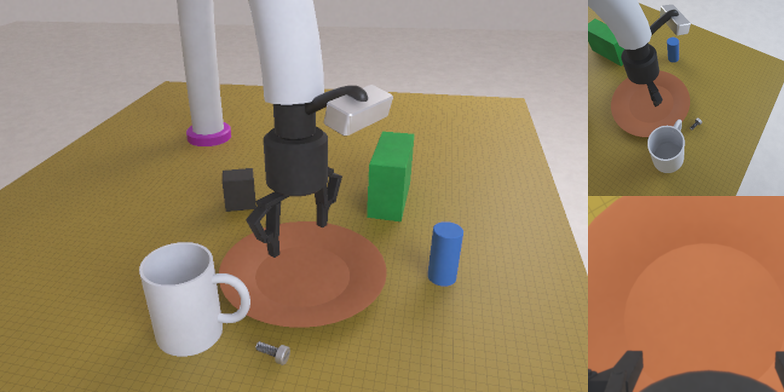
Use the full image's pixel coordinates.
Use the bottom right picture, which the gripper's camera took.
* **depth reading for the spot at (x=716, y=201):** 21 cm
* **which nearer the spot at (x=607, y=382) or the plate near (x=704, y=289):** The spot at (x=607, y=382)
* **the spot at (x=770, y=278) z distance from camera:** 22 cm
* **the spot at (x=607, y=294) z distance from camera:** 23 cm
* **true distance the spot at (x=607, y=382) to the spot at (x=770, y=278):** 13 cm
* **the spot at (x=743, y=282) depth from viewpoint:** 23 cm
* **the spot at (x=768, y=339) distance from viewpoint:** 24 cm
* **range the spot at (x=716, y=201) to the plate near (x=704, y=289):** 6 cm
